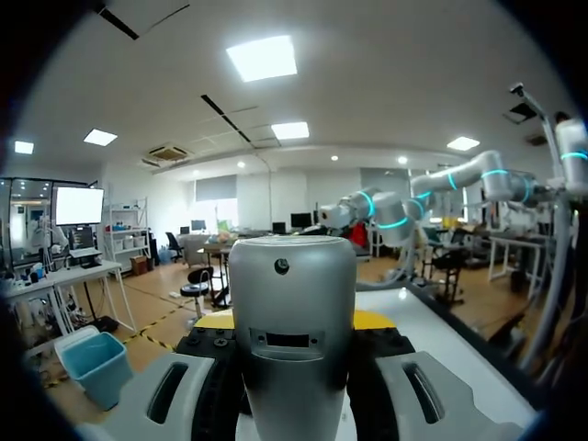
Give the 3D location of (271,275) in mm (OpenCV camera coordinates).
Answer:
(-9, 16, 65)

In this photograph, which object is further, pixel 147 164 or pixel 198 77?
pixel 147 164

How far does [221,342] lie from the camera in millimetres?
67

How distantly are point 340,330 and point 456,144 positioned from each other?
481.6 centimetres

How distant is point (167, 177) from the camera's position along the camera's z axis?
14.838 feet

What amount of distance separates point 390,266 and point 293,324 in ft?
13.644

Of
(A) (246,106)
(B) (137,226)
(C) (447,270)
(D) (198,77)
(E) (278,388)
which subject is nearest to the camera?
(E) (278,388)

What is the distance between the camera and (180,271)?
12.157 ft

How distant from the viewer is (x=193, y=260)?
13.362 ft

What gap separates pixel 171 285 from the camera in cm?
276.8

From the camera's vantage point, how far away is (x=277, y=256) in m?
0.066

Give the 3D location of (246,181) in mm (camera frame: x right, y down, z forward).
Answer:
(-1373, -1213, 4937)

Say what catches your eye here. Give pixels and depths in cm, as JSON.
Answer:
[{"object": "probe", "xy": [292, 332], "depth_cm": 6.4}]

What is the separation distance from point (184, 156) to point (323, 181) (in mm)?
3506

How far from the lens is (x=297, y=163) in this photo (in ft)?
15.528

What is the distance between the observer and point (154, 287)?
2562 millimetres

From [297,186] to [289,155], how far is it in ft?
3.040

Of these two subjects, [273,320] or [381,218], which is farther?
[381,218]
